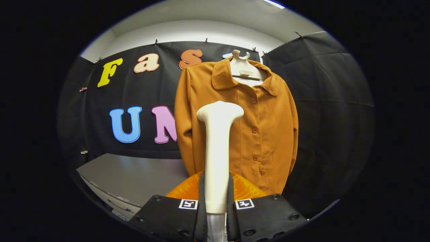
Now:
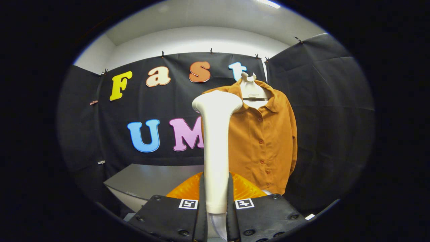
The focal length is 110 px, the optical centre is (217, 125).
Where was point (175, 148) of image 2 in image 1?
[156, 140]
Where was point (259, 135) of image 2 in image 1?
[252, 121]
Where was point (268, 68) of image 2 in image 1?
[265, 62]
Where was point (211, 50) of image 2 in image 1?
[206, 40]
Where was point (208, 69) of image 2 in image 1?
[200, 57]
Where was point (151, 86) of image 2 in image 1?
[138, 72]
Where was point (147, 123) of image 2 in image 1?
[129, 110]
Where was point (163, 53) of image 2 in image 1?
[156, 42]
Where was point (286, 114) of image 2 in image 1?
[286, 100]
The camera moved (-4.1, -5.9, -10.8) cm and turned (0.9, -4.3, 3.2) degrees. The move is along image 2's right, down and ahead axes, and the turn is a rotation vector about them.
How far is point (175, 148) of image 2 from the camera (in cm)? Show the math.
Match in image 1: (156, 140)
Lens distortion: too large to triangulate
Depth by eye ~ 86.9 cm
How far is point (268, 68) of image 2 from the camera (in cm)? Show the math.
Match in image 1: (265, 62)
Lens distortion: too large to triangulate
Depth by eye ~ 106.4 cm
